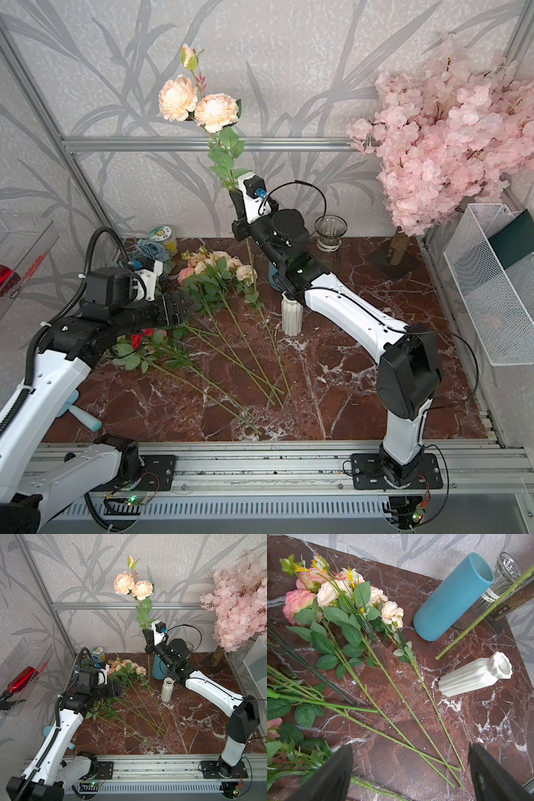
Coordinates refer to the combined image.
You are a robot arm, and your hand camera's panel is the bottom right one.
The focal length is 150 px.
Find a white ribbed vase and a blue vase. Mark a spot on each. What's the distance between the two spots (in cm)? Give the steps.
White ribbed vase: pixel (475, 675), depth ≈ 31.6 cm
Blue vase: pixel (450, 598), depth ≈ 33.3 cm
Difference across the image ≈ 16.7 cm
Depth difference = 33.3 - 31.6 = 1.7 cm
Distance = sqrt(difference across the image^2 + depth difference^2) = sqrt(16.7^2 + 1.7^2) = 16.8 cm
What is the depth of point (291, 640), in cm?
30.3
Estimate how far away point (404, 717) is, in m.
0.359
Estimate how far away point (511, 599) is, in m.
0.591
